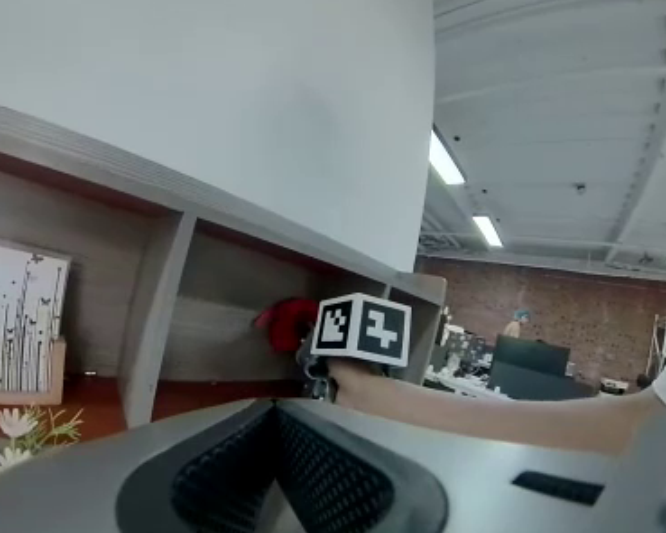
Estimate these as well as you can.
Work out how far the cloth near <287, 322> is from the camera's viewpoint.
41.8 centimetres
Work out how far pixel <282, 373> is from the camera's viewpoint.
45.3 centimetres
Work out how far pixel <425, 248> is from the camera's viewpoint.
620.6 centimetres
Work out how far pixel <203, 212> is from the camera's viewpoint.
20.0 centimetres
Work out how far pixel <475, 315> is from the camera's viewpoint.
557.3 centimetres
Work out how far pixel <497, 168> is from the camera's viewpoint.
296.3 centimetres
